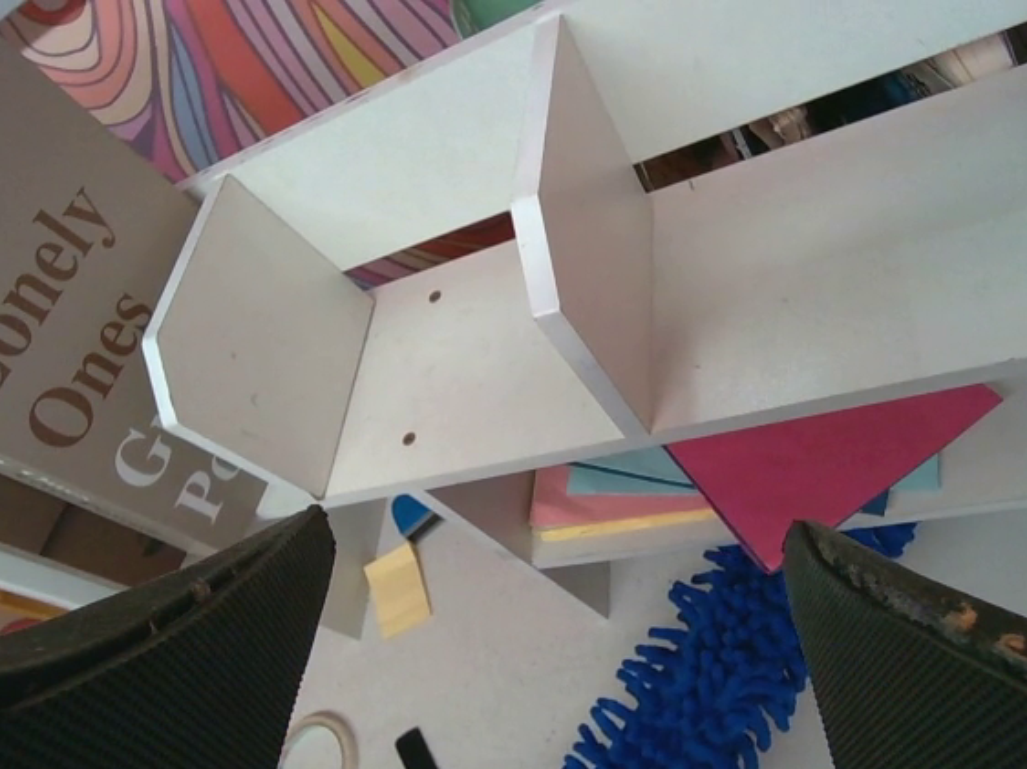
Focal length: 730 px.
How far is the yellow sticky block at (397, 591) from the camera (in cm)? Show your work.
True size ≈ 7.5 cm
Edge pixels: (387, 553), (408, 629)
Size in the image = √((408 − 387)² + (629 − 553)²) = 79 px
Depth = focal length × true size / size in the image = 730 × 7.5 / 79 = 69.3 cm
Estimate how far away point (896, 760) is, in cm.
10.1
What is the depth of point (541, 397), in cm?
34.8
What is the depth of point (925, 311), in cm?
27.7
